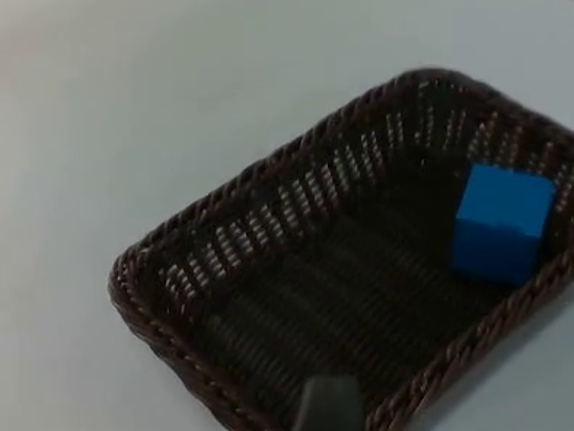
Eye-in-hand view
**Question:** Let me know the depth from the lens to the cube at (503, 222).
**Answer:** 0.540 meters, roughly.

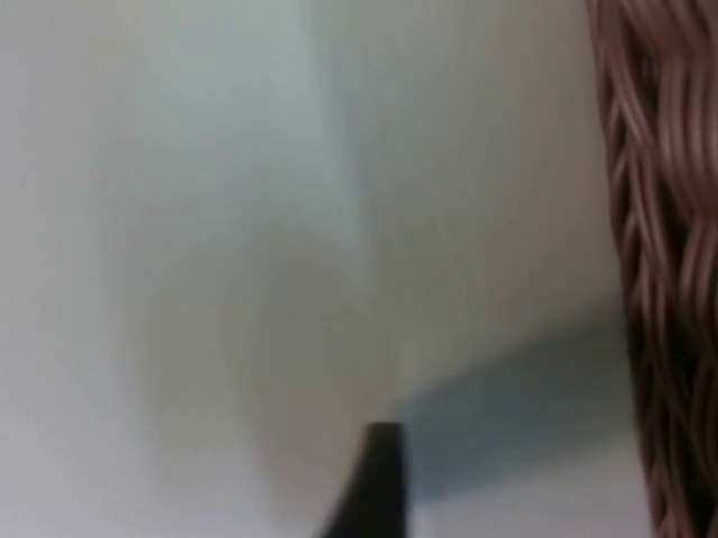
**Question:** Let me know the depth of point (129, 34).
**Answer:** 0.099 meters, roughly.

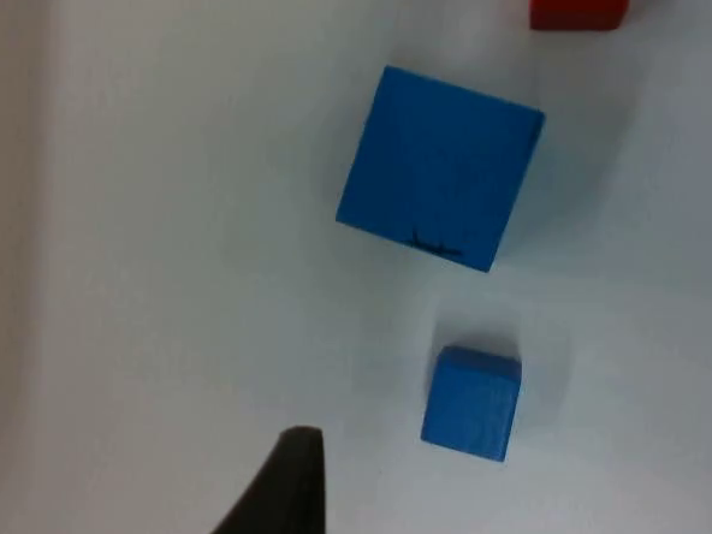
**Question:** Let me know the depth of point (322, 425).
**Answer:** 0.297 meters, roughly.

